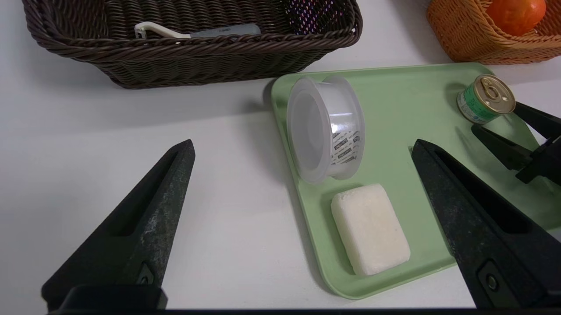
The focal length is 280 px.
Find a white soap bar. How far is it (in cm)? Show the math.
Pixel: (373, 236)
Edge pixels: (353, 189), (385, 269)
Size in pixels = sqrt((385 - 353)^2 + (269 - 189)^2) = 86 px
True size: about 8.3 cm
Distance = focal length * true size / size in pixels = 280 * 8.3 / 86 = 27.0 cm
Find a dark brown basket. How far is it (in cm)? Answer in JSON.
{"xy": [82, 29], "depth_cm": 27.5}
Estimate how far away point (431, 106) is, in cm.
40.7
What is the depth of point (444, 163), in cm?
9.7
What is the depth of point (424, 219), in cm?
33.3
